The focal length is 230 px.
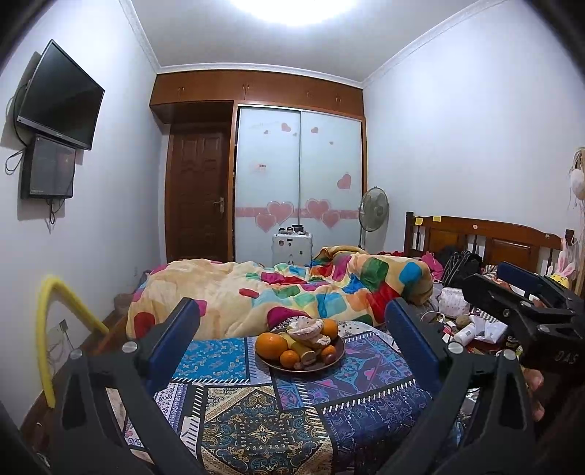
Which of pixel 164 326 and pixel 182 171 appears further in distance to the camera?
pixel 182 171

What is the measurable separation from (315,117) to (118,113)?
6.701ft

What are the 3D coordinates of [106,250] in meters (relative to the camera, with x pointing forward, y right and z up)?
(1.302, -1.462, -0.119)

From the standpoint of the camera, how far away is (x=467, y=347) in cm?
59.6

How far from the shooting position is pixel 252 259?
7.657ft

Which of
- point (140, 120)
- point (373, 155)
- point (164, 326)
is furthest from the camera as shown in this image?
point (373, 155)

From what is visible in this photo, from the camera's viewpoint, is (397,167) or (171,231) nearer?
(397,167)

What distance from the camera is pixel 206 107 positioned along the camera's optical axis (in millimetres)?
2149

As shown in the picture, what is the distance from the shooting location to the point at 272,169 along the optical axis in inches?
89.91

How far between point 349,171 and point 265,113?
115.0 cm

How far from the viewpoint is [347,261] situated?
1.13m

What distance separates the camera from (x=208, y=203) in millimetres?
2723

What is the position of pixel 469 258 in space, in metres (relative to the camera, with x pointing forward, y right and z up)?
(1.009, 1.028, -0.131)

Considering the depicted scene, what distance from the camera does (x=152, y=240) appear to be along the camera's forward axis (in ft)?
7.75

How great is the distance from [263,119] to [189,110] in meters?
0.93

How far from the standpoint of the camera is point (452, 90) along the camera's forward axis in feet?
3.57

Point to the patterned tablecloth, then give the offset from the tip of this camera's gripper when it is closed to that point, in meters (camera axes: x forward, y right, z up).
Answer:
[256,420], offset (0.117, -0.055, -0.242)

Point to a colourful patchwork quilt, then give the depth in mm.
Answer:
[293,289], 961 mm

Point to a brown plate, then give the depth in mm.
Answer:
(311,368), 378 mm

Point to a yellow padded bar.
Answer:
(41, 329)

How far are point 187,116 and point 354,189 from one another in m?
2.25
